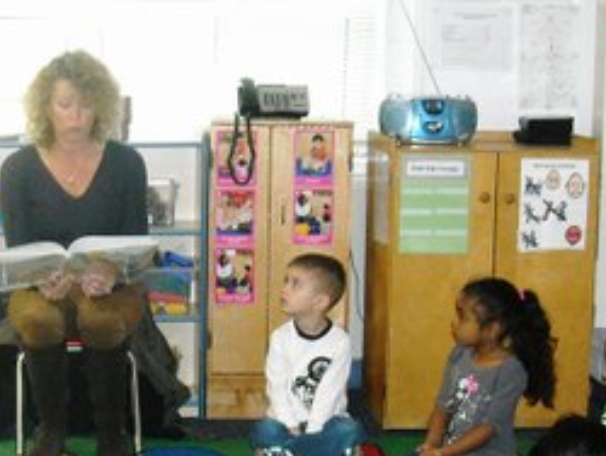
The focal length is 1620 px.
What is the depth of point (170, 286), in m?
6.562
